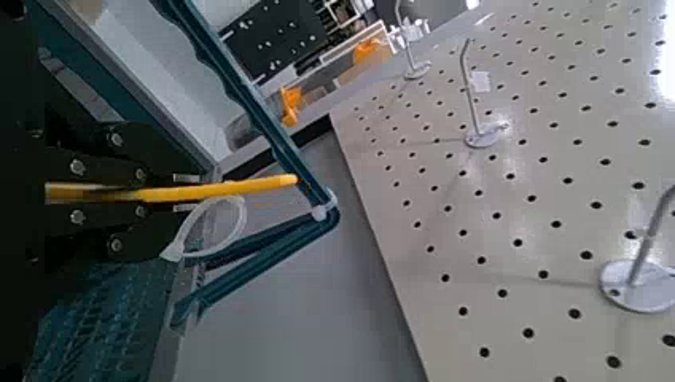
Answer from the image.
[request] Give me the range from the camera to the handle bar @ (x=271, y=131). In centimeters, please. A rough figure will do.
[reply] About 17 cm.
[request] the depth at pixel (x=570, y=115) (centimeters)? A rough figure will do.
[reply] About 30 cm.
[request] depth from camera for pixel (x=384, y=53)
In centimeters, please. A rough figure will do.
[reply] About 44 cm.
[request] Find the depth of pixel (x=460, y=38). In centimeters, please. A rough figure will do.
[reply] About 47 cm.
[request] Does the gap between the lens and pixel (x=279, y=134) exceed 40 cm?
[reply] Nope.
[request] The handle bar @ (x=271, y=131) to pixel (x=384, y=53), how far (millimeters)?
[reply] About 317 mm.
